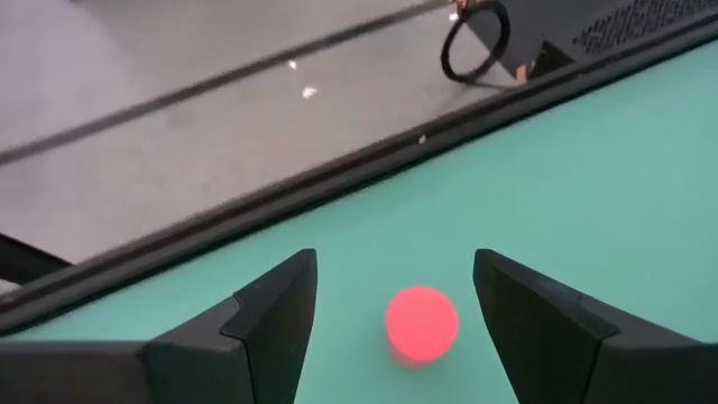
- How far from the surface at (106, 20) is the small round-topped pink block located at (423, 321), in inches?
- Around 86.1 in.
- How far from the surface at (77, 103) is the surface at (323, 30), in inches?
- Around 41.8 in.
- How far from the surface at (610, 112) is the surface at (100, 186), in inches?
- Around 59.3 in.
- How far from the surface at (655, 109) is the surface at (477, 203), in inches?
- Around 6.4 in.
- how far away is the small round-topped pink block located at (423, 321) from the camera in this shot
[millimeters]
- Around 155 mm.
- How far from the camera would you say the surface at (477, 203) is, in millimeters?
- Around 232 mm.
